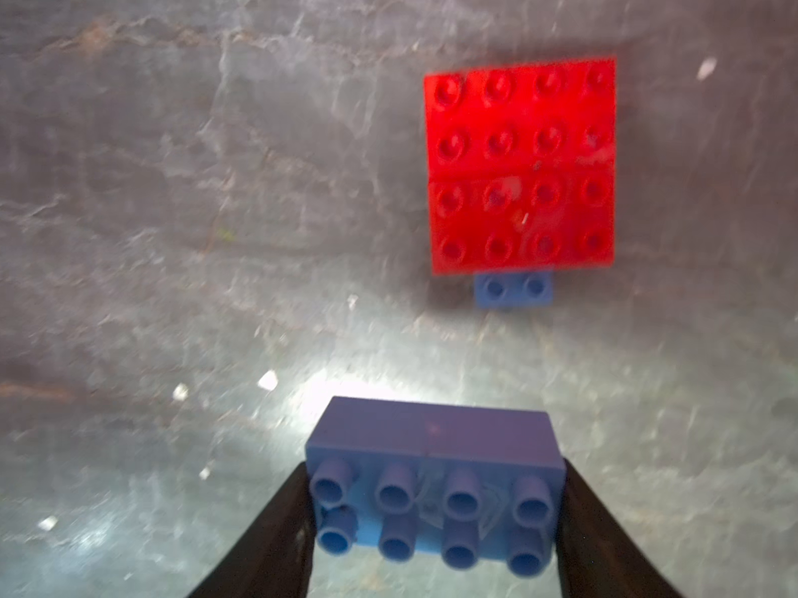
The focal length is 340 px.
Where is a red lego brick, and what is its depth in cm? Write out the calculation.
Pixel: (522, 123)
Endpoints: (428, 171), (614, 161)
Size in pixels = √((614 - 428)² + (171 - 161)²) = 186 px
Real size ≈ 6.3 cm
Depth = focal length · real size / size in pixels = 340 · 6.3 / 186 = 11.5 cm
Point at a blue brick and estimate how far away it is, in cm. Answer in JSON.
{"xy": [435, 479], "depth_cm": 8.2}
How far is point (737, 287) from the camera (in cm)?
15.3
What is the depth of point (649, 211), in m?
0.151
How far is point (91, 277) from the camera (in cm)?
17.0
